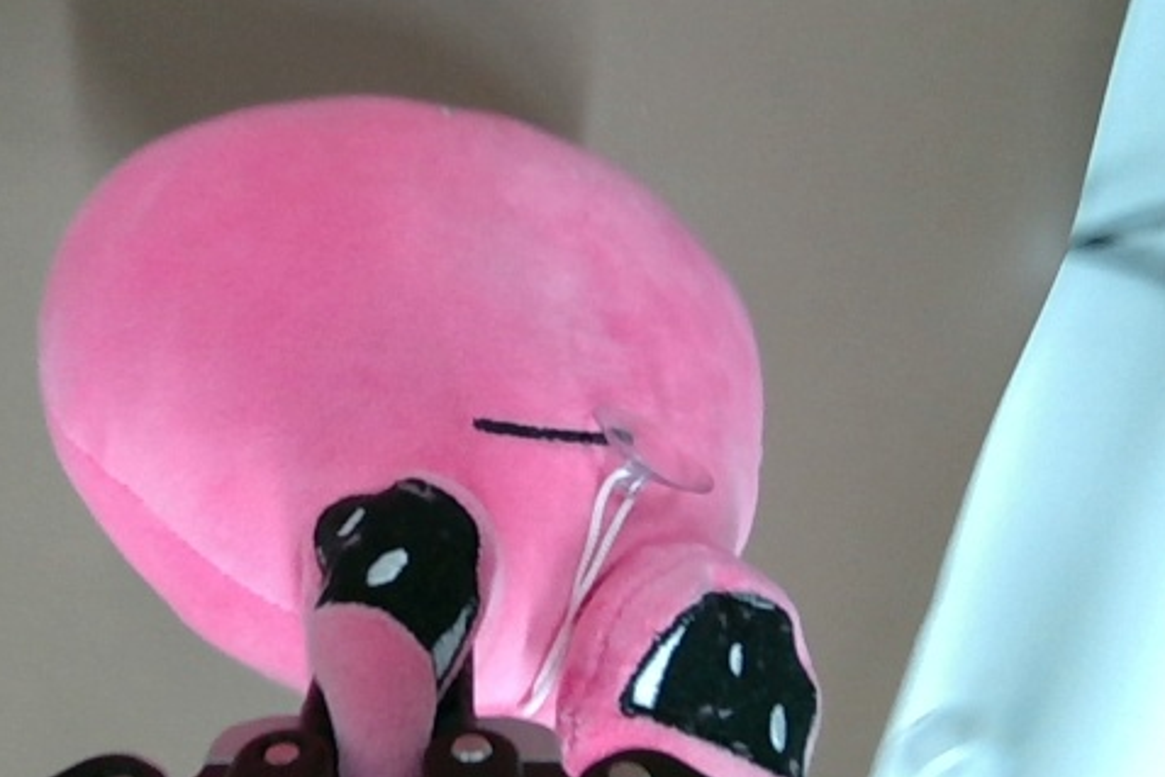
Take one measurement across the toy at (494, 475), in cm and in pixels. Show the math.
Real span: about 23.1 cm
Opposite edges: (119, 548), (758, 425)
Span in pixels = sqrt((758 - 119)^2 + (548 - 425)^2) = 651 px
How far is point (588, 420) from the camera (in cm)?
28.2
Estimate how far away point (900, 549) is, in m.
0.524
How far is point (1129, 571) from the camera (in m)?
0.567
